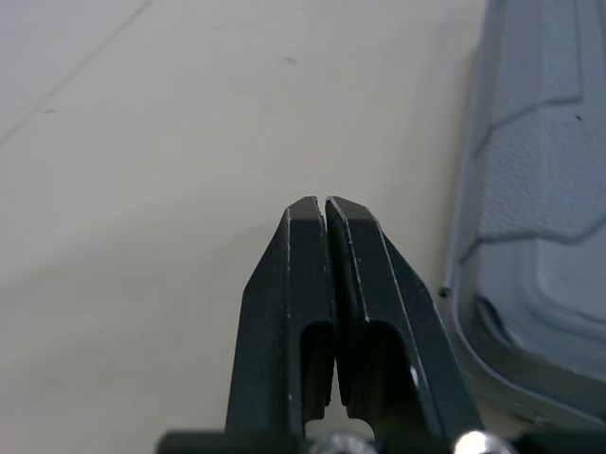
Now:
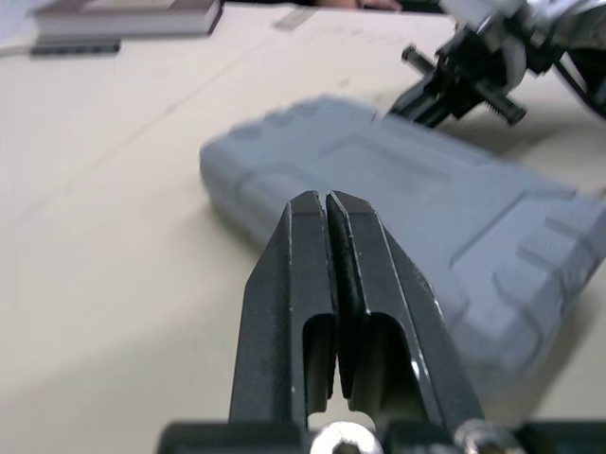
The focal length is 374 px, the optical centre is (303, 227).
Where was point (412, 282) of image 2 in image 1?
on the gripper
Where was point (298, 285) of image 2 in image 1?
on the gripper
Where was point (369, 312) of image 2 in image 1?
on the gripper
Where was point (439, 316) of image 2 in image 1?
on the gripper
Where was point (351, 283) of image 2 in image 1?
on the gripper
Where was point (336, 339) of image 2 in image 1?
on the gripper
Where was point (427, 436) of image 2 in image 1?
on the gripper
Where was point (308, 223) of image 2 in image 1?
on the gripper
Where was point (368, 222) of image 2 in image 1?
on the gripper
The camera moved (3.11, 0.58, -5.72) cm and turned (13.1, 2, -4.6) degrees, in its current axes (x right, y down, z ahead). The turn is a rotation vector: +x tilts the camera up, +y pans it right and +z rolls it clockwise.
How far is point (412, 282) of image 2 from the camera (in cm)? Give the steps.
Same point in image 1: it moves with the camera, so can't triangulate
Depth by eye ≈ 6.5 cm
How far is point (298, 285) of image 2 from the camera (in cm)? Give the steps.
Same point in image 1: it moves with the camera, so can't triangulate
Depth by eye ≈ 6.1 cm
